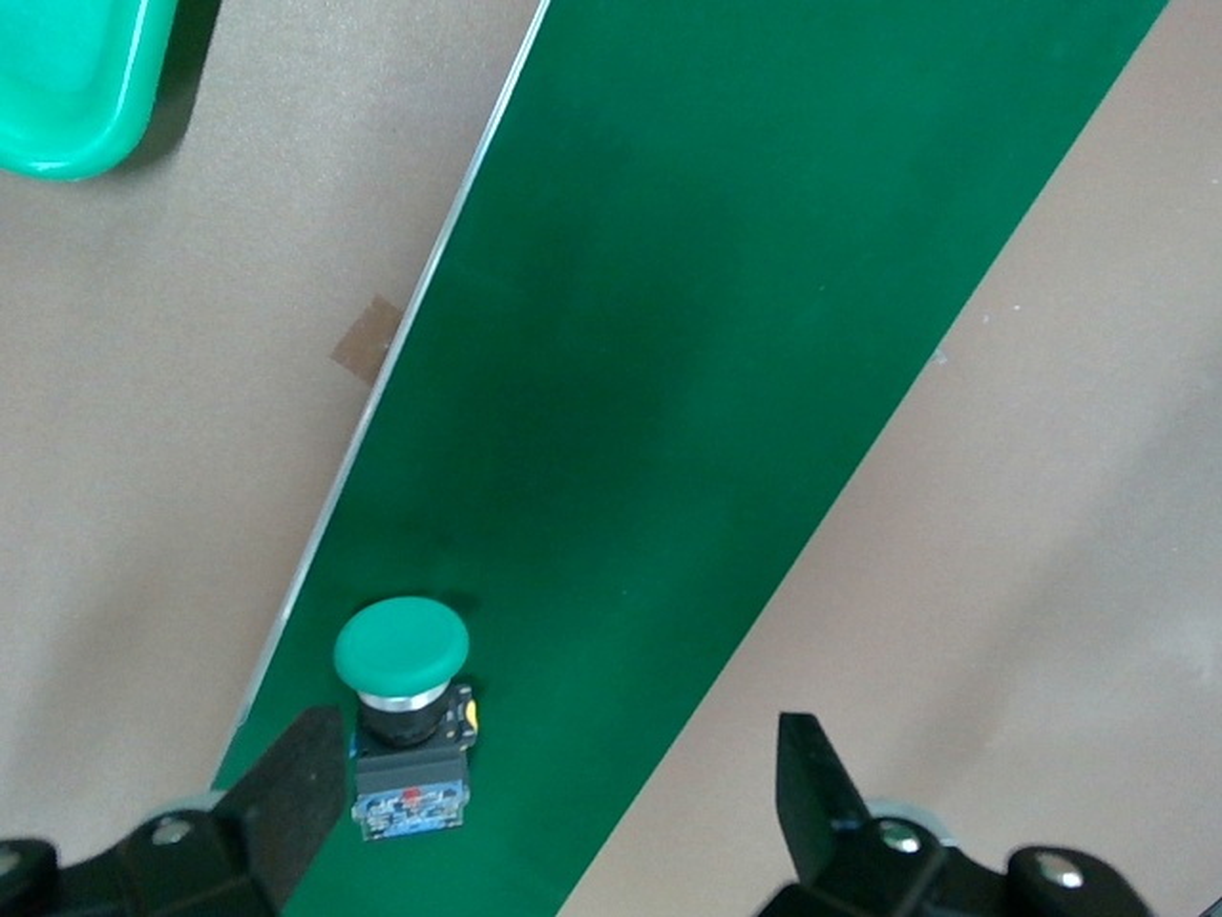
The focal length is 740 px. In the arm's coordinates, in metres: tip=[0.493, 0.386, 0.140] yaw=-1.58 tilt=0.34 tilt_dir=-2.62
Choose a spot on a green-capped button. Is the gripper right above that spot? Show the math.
Green-capped button: at (401, 648)
Where the gripper would land: (535, 557)
Offset right in the image ≈ -0.042 m
Offset up in the image ≈ -0.015 m
Image right, in the arm's axes = (cos(yaw), sin(yaw)) = (cos(-1.58), sin(-1.58)) = (-0.009, -1.000)
Image up, in the arm's axes = (-sin(yaw), cos(yaw)) = (1.000, -0.009)
Move = offset right × image right + offset up × image up = -0.042 × (-0.009, -1.000) + (-0.015) × (1.000, -0.009) = (-0.015, 0.042) m
Goal = tip + move = (0.493, 0.386) + (-0.015, 0.042) = (0.478, 0.428) m
Length of the move = √((-0.015)² + 0.042²) = 0.045 m
Lined up (within 0.02 m)? 0.045 ≥ 0.02, so no
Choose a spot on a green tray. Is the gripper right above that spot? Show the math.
Green tray: at (79, 58)
Where the gripper would land: (535, 557)
Offset right in the image ≈ -0.119 m
Offset up in the image ≈ 0.144 m
Image right, in the arm's axes = (cos(yaw), sin(yaw)) = (cos(-1.58), sin(-1.58)) = (-0.009, -1.000)
Image up, in the arm's axes = (-sin(yaw), cos(yaw)) = (1.000, -0.009)
Move = offset right × image right + offset up × image up = -0.119 × (-0.009, -1.000) + 0.144 × (1.000, -0.009) = (0.145, 0.118) m
Goal = tip + move = (0.493, 0.386) + (0.145, 0.118) = (0.638, 0.504) m
Length of the move = √(0.145² + 0.118²) = 0.187 m
Lined up (within 0.02 m)? 0.187 ≥ 0.02, so no
